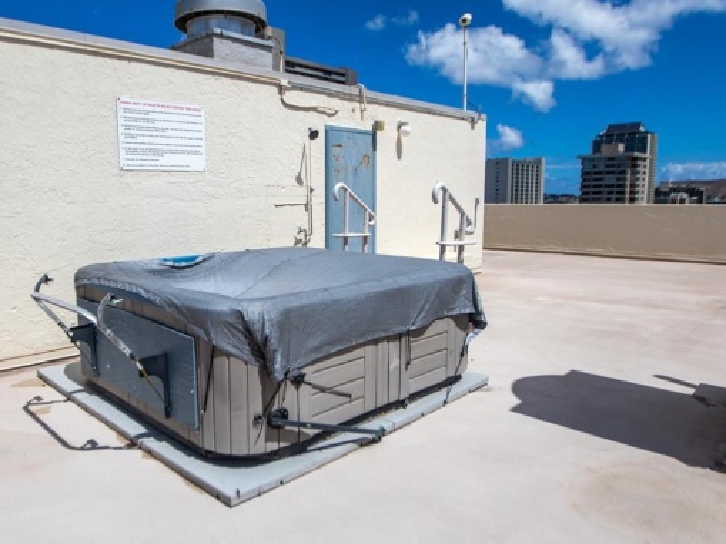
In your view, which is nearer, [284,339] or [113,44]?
[284,339]

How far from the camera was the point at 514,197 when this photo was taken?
42.4 meters

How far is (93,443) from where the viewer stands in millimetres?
2648

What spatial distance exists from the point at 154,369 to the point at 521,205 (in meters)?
11.9

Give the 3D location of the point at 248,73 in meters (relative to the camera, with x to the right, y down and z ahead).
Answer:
(-1.15, -1.98, 5.07)

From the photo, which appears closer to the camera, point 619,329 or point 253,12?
point 619,329

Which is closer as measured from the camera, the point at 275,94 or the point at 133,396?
the point at 133,396

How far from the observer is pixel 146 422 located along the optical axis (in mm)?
2859

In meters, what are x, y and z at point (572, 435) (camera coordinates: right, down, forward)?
(1.10, 0.89, 3.10)

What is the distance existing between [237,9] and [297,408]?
6.27 metres

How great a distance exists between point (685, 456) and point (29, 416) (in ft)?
11.8

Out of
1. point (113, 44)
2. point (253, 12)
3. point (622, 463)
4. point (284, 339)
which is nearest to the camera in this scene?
point (284, 339)

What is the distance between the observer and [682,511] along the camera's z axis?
2374 millimetres

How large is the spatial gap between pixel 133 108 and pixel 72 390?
2.35 m

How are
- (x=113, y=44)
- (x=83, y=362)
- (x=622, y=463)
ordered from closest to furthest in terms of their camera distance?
(x=622, y=463) → (x=83, y=362) → (x=113, y=44)

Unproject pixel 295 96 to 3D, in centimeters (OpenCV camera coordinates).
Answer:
(-76, -193, 567)

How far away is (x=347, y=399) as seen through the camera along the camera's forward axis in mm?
2805

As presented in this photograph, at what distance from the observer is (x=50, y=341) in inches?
153

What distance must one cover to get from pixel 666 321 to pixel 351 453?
4592mm

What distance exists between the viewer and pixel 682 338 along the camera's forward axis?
5.35 meters

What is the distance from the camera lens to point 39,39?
138 inches

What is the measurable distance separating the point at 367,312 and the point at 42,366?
2.80m

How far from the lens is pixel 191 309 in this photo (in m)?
2.33
